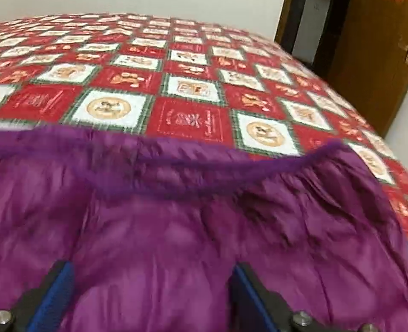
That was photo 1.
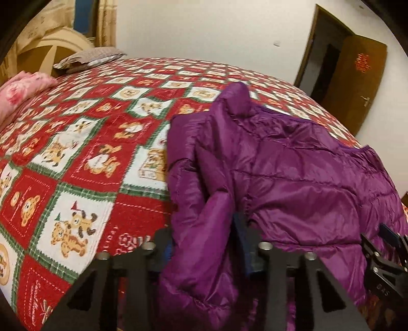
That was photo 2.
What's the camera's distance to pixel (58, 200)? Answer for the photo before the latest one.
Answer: Approximately 13.1 cm
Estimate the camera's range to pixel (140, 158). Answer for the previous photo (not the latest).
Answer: Approximately 17.5 cm
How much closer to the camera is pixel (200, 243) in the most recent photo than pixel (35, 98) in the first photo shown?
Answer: 18.6 cm
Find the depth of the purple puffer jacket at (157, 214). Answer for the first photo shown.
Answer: Approximately 14.3 cm
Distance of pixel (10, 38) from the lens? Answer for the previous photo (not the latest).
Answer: Approximately 53.1 cm
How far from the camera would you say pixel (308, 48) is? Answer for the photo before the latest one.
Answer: Approximately 340.3 cm
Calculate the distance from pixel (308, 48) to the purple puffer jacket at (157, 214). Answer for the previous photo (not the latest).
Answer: Approximately 406.4 cm
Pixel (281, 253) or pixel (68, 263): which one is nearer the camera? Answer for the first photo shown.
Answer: Pixel (68, 263)
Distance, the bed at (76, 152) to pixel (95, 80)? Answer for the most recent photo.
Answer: Approximately 43.3 cm
